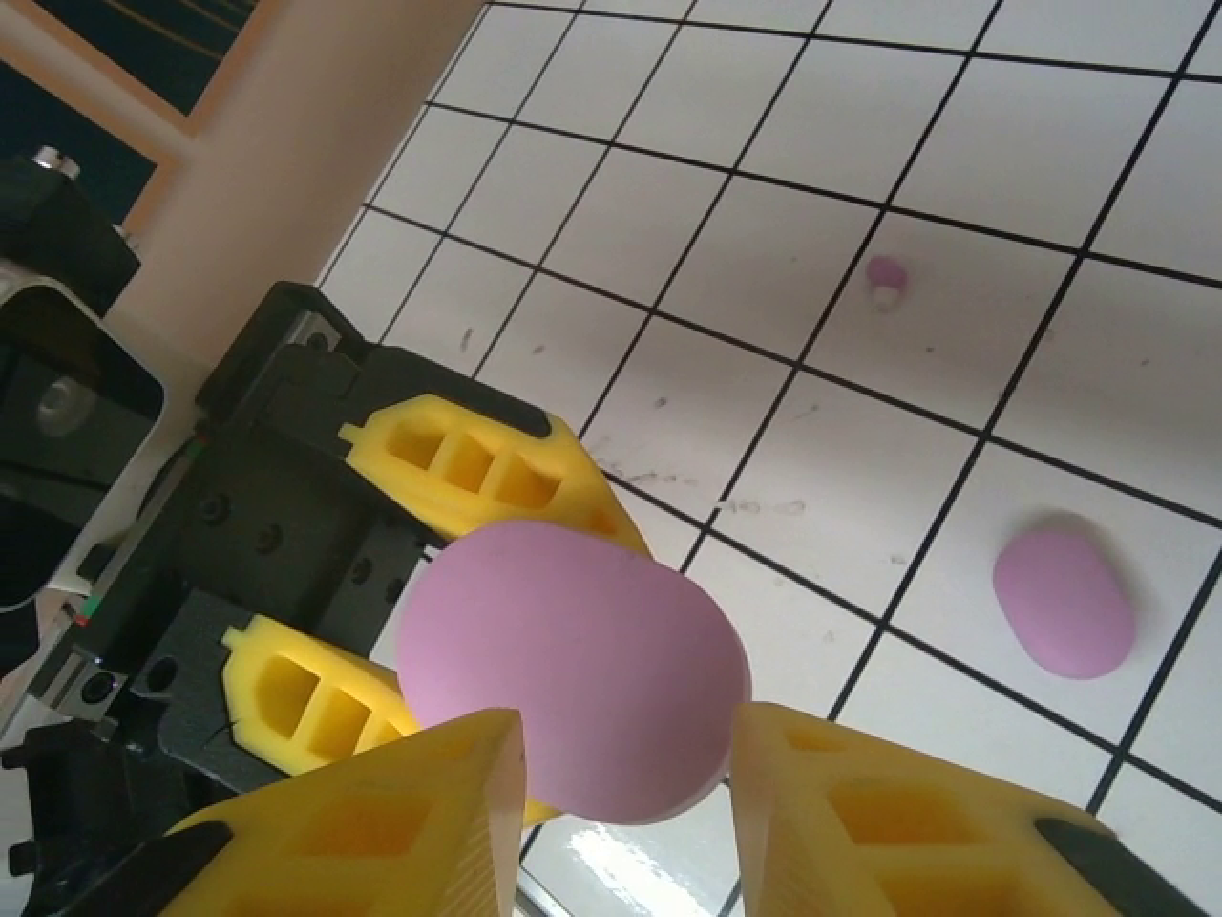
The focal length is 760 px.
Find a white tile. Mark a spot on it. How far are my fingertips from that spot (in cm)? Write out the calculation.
Where the fingertips would meet: pixel (627, 744), depth ≈ 9.3 cm
White tile: pixel (842, 488), depth ≈ 37.2 cm
Ahead = object depth - fingertip depth = 37.2 - 9.3 = 27.9 cm
Right of the fingertips ≈ 11.3 cm
Down from the fingertips ≈ -2.4 cm
Total distance = √(ahead² + right² + down²) = √(27.9² + 11.3² + (-2.4)²) = 30.2 cm
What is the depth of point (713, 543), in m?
0.394
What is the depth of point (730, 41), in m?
0.494
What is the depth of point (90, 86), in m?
0.518
